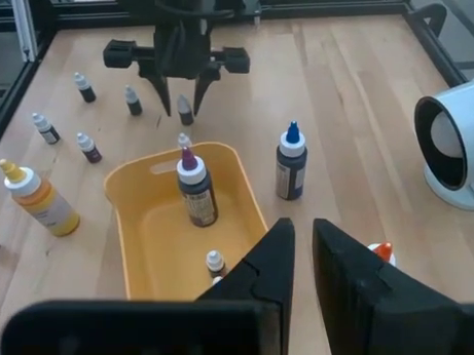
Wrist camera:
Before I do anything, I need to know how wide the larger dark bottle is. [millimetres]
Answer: roughly 34 millimeters
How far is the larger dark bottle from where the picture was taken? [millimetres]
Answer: It's about 351 millimeters away.
